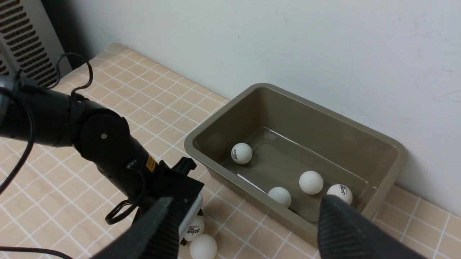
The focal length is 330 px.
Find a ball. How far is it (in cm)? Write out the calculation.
Location: (311, 181)
Endpoints: (302, 174), (319, 191)
Span in pixels = √((319 - 302)² + (191 - 174)²) = 24 px
Actual span ≈ 3.9 cm
Depth = focal length × actual span / span in pixels = 330 × 3.9 / 24 = 53.6 cm
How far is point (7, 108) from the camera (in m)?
0.291
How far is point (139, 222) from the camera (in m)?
0.095
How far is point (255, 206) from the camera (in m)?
0.538
